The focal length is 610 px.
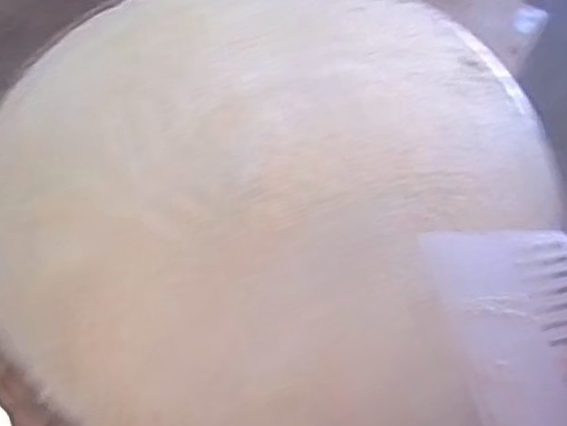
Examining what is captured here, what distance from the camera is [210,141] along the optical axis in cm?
66.3

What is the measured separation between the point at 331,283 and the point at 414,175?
0.484 ft

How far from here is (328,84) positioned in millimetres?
692

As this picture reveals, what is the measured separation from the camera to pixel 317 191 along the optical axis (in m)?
0.635

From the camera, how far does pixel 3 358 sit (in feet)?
1.894

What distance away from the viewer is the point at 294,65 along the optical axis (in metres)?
0.707

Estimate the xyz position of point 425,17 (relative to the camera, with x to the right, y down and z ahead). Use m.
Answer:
(0.174, -0.238, 0.755)

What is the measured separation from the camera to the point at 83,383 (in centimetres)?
56.0

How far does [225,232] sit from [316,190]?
105 millimetres

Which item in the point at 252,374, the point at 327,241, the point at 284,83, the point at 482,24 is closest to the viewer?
the point at 252,374

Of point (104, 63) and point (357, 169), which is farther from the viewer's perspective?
point (104, 63)

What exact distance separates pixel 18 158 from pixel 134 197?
0.130 metres

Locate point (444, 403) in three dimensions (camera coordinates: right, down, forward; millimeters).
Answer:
(137, 161, 517)

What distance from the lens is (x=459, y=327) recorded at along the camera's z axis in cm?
42.2

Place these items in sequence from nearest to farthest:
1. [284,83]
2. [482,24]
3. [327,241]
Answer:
[327,241], [284,83], [482,24]

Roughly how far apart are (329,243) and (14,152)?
34.2cm

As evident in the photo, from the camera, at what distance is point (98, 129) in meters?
0.665

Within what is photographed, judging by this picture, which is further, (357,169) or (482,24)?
(482,24)

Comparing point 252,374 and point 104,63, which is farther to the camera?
point 104,63

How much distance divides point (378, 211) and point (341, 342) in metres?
0.146

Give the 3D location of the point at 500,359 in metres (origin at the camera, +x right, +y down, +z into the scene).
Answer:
(0.148, 0.100, 0.419)

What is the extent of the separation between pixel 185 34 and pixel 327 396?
45.3cm

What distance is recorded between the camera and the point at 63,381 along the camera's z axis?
0.561 m
